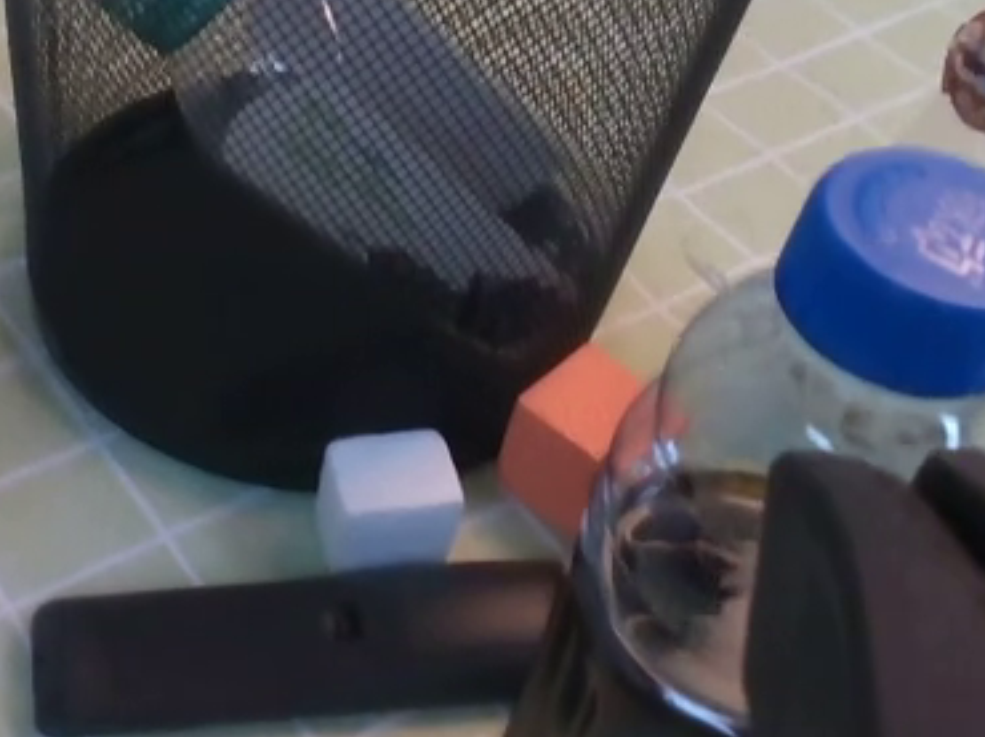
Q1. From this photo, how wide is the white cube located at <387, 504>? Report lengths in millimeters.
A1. ~38 millimeters

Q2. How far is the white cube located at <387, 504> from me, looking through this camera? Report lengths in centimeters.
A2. ~41.5 centimeters

